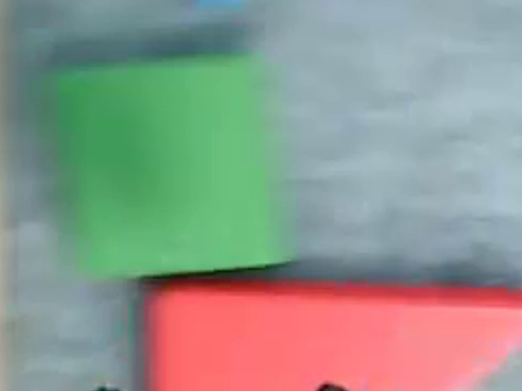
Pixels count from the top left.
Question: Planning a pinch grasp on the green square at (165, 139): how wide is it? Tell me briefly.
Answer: The green square at (165, 139) is roughly 3.4cm across.

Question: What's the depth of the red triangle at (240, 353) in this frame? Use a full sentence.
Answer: The red triangle at (240, 353) lies at roughly 16.7cm from the camera.

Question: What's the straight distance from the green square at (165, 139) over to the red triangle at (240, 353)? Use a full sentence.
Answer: The direct distance between the green square at (165, 139) and the red triangle at (240, 353) works out to 3.9cm.

